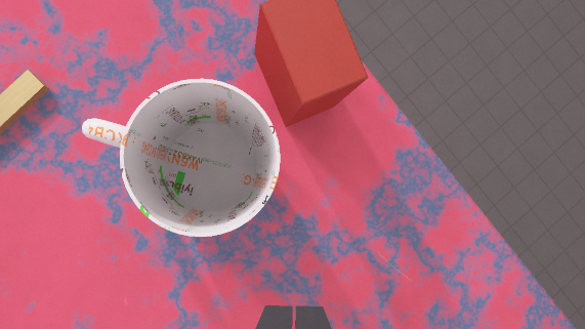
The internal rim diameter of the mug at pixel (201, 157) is 6.7 cm.
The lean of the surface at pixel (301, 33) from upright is 90 degrees.
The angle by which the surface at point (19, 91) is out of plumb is 90 degrees.
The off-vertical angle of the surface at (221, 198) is 90 degrees.
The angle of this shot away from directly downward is 7 degrees.
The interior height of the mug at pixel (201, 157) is 9.3 cm.
